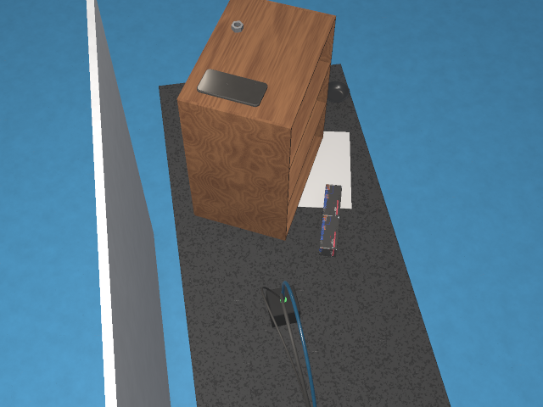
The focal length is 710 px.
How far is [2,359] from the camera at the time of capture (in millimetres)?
2663

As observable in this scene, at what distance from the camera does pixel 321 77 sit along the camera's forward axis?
1.85 meters

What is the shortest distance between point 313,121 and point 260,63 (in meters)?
0.35

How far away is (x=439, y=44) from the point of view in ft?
11.89

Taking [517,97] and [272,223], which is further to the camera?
[517,97]

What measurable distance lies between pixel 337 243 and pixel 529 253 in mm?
1377

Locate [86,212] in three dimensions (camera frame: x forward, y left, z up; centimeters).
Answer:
(303.3, 78.6, -3.8)

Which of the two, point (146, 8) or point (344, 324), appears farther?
point (146, 8)

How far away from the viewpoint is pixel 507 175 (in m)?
3.16

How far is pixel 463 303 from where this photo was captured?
2.81 metres

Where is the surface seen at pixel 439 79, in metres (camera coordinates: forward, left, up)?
(3.487, -0.825, 0.609)

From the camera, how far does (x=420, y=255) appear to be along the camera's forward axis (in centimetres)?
292.9

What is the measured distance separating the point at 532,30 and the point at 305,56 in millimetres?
2445

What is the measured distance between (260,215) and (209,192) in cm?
15.0

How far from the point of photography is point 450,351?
2.70 meters

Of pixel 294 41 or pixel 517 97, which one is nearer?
pixel 294 41

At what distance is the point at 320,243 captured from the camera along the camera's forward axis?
74.49 inches
